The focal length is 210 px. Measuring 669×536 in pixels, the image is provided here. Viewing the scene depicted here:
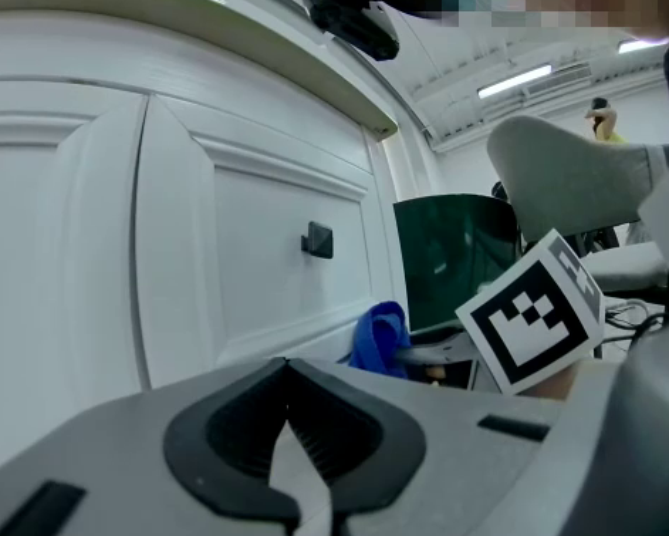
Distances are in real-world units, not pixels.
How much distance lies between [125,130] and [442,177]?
4510mm

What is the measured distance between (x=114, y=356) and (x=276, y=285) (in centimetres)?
12.1

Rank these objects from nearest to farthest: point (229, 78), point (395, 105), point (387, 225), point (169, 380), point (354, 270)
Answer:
point (169, 380) < point (229, 78) < point (354, 270) < point (387, 225) < point (395, 105)

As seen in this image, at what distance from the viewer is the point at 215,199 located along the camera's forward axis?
128 millimetres

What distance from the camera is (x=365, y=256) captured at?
0.911 feet

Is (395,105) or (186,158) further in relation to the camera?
(395,105)

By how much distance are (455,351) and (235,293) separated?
171 mm

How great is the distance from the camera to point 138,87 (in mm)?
78

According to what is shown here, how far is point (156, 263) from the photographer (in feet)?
0.31

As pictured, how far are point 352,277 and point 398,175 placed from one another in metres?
2.70

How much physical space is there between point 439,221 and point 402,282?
1.159 feet

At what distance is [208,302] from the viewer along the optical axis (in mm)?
117

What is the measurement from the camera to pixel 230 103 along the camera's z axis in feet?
0.45

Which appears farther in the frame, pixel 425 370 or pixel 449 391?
pixel 425 370

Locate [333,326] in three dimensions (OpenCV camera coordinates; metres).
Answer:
(0.000, 0.057, 0.208)

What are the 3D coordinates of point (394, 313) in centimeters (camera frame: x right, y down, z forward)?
(6.1, 4.6, 21.7)

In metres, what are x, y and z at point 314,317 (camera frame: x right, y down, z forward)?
(-0.018, 0.046, 0.196)

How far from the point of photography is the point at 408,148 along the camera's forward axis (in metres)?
3.02

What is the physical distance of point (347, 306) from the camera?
0.774 feet

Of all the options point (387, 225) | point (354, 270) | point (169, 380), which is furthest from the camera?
point (387, 225)

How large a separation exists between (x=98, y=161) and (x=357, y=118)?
1.140 ft

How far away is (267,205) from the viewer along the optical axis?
0.17m

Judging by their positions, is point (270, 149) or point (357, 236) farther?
point (357, 236)
